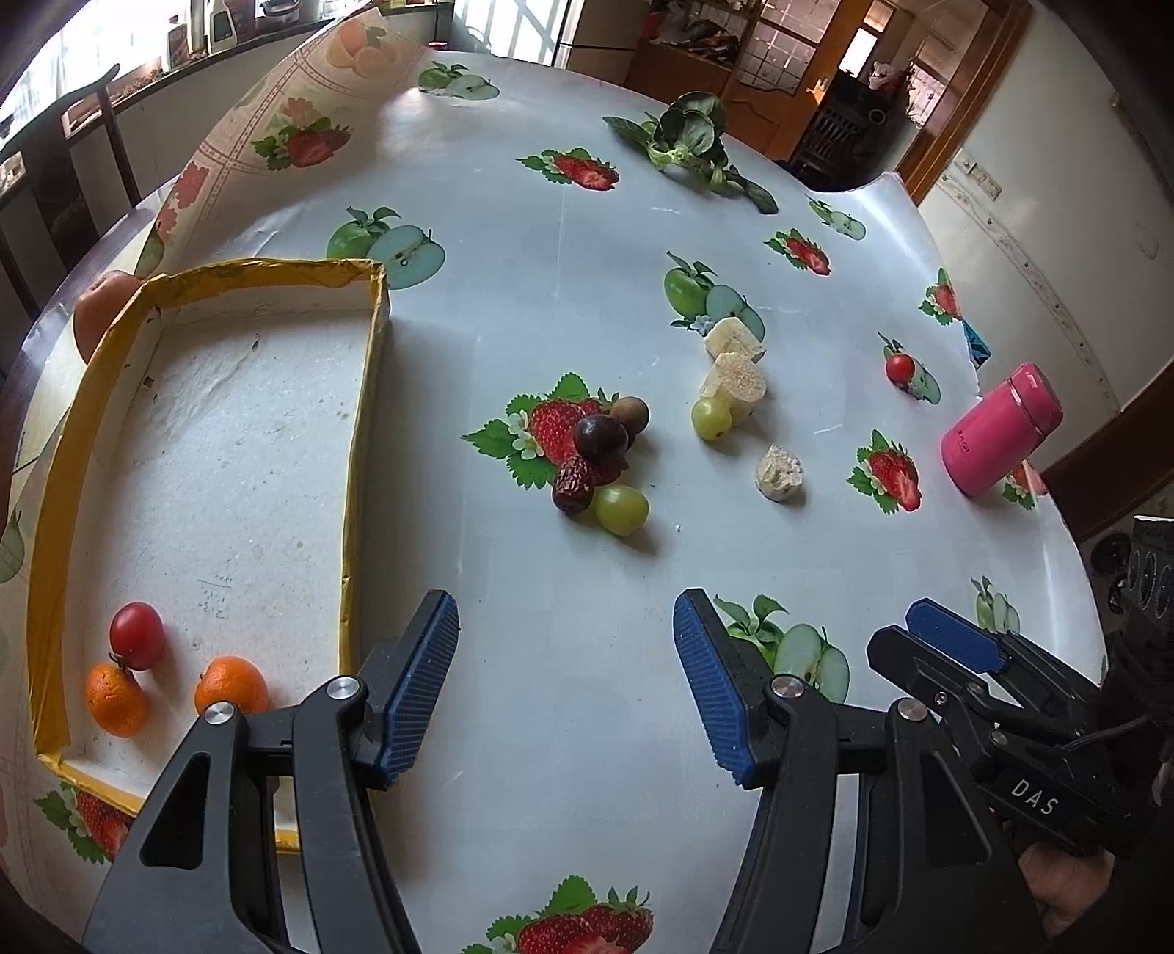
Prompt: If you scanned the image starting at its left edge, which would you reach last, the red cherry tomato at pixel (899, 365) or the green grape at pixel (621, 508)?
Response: the red cherry tomato

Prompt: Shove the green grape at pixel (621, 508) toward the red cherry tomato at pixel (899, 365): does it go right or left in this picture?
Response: right

